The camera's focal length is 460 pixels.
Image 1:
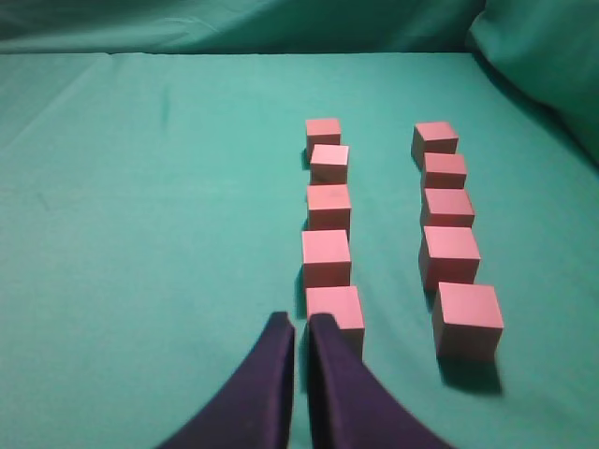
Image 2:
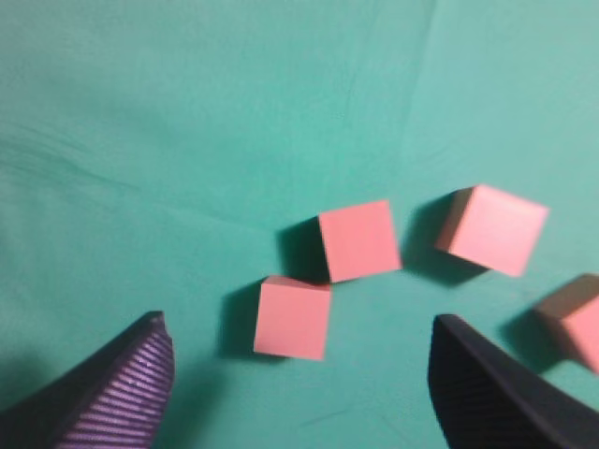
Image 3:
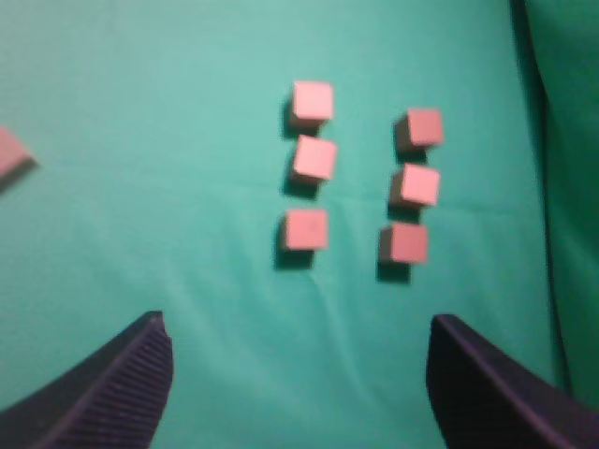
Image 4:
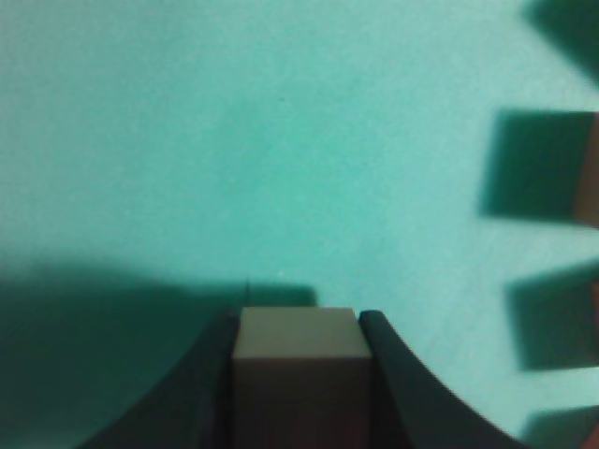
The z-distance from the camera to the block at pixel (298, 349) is 10 centimeters.
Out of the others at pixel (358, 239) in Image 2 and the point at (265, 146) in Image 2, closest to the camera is the others at pixel (358, 239) in Image 2.
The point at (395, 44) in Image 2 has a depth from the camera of 22 centimeters.
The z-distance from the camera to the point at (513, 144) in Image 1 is 42 centimeters.
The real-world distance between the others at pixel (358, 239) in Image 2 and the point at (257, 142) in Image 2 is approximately 7 centimeters.
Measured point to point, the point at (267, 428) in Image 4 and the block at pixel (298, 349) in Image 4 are 2 centimeters apart.
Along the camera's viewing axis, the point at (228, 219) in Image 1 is 34 centimeters out.
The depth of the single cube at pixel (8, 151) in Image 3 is 31 centimeters.
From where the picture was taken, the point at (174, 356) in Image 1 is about 25 centimeters away.
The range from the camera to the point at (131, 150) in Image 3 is 35 centimeters.
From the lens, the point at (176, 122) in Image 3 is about 37 centimeters away.
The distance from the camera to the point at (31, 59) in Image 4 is 12 centimeters.
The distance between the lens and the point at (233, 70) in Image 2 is 23 centimeters.
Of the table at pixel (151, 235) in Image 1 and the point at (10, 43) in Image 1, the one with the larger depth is the point at (10, 43) in Image 1.
